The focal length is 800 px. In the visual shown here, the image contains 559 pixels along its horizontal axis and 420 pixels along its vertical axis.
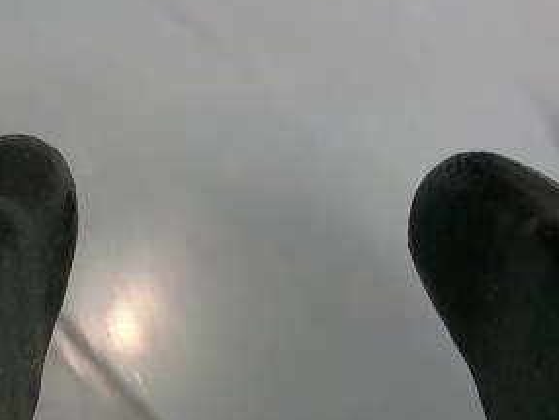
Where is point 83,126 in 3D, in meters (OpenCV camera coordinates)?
(-0.050, -0.021, 0.197)

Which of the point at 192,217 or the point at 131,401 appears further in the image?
the point at 192,217

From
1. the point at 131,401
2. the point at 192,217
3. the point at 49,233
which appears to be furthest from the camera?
the point at 192,217

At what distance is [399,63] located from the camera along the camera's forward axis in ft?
0.93

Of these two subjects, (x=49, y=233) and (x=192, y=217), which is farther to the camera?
(x=192, y=217)

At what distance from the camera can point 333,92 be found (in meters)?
0.25

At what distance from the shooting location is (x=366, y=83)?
0.872 feet

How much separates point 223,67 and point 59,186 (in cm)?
15.1

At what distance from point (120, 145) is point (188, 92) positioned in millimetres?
35

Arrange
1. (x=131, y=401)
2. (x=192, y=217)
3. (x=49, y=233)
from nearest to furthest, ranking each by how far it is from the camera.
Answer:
(x=49, y=233)
(x=131, y=401)
(x=192, y=217)

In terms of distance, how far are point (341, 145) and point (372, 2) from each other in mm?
103

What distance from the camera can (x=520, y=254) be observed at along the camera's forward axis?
0.275ft

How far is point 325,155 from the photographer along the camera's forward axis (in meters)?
0.23

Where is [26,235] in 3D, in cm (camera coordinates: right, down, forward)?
(-2.6, 0.3, 7.9)

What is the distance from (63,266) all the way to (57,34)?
0.14 m

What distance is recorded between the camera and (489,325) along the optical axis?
0.300ft

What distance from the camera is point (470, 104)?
28.1 cm

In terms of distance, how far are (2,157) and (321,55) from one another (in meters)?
0.19

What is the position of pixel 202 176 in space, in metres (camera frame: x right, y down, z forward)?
(-0.020, -0.009, 0.200)

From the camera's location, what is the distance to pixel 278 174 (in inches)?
8.35

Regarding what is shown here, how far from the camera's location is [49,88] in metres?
0.20

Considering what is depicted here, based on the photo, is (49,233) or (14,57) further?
(14,57)
